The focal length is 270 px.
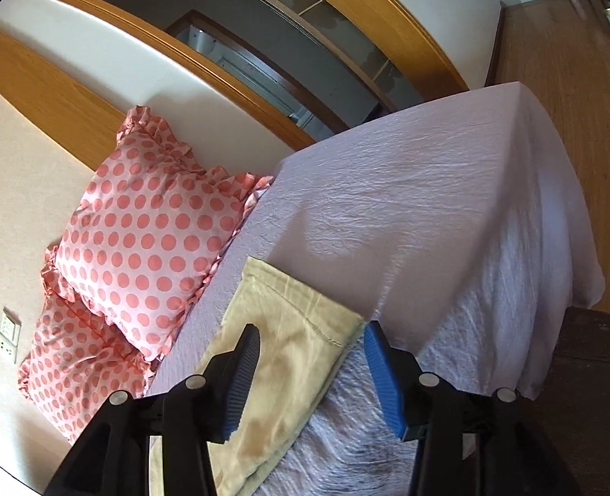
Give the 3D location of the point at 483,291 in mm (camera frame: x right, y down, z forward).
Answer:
(77, 18, 97)

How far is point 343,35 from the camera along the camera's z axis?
1079 millimetres

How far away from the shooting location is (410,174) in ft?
0.584

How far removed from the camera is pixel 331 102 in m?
2.231

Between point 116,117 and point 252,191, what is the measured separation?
0.440 meters

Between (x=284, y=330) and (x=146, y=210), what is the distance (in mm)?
404

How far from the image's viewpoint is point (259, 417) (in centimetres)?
14.4

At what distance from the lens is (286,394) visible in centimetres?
14.0

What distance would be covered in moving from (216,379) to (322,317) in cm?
8.7

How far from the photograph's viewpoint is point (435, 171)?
0.517 feet

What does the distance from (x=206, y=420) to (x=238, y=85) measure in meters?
0.767

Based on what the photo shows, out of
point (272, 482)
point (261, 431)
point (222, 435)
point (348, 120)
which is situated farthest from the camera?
point (348, 120)

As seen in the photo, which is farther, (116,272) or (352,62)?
(352,62)

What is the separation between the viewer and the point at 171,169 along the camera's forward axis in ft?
1.585

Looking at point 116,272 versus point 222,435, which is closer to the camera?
point 222,435

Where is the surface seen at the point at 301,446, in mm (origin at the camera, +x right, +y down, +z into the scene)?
(-3, 100, 111)

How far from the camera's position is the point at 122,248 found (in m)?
0.421

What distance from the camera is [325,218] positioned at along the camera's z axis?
24.3 cm

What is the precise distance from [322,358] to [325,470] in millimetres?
60

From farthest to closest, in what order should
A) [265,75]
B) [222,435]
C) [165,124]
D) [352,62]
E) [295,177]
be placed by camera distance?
[265,75] → [352,62] → [165,124] → [295,177] → [222,435]

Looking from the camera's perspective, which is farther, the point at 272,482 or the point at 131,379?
the point at 131,379

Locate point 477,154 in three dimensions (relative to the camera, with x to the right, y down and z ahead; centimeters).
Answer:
(10.4, -5.8, 13.3)

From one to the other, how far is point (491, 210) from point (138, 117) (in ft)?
2.327
